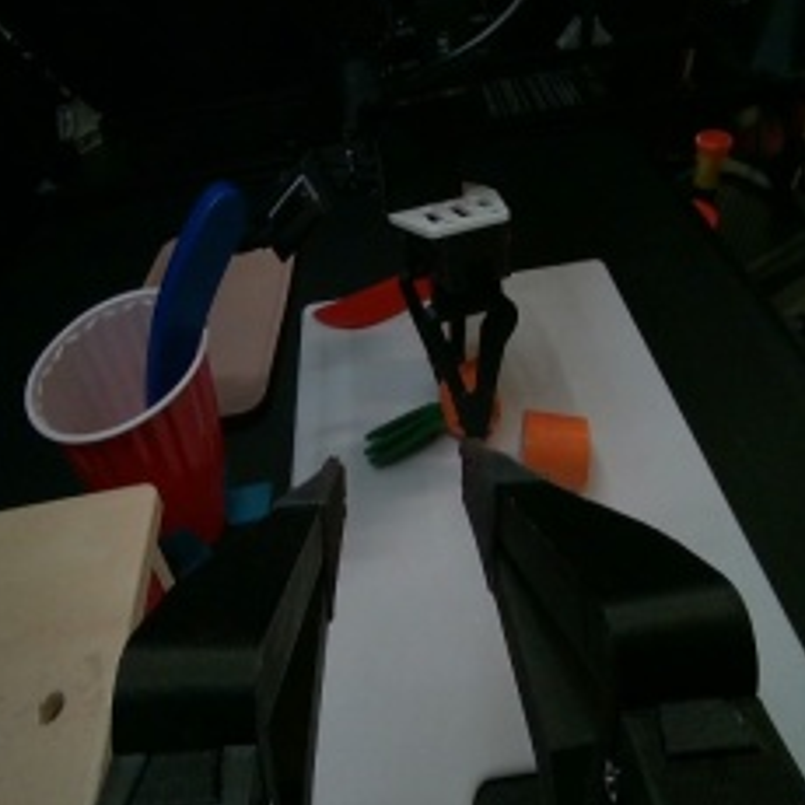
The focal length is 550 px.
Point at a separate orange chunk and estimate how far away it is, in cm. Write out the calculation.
Pixel: (561, 446)
Endpoints: (521, 444), (594, 456)
Size in pixels = sqrt((594 - 521)**2 + (456 - 444)**2) = 74 px
True size ~ 4.4 cm
Depth = focal length * true size / size in pixels = 550 * 4.4 / 74 = 32.7 cm
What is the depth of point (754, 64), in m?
0.693
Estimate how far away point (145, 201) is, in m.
0.644
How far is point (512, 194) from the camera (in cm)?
57.3
